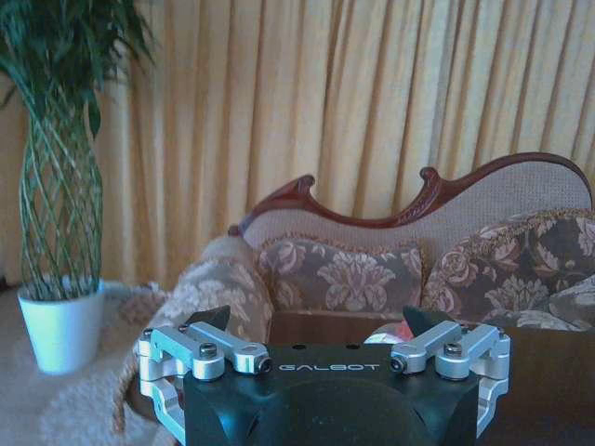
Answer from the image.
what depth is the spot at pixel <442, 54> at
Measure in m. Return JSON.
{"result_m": 2.01}
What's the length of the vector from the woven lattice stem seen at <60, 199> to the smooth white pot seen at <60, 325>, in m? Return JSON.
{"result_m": 0.52}
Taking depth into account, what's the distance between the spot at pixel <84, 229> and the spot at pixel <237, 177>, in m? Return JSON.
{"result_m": 0.89}
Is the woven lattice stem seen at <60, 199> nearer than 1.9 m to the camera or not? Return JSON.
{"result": true}
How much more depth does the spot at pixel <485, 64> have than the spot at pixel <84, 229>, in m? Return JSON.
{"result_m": 0.54}
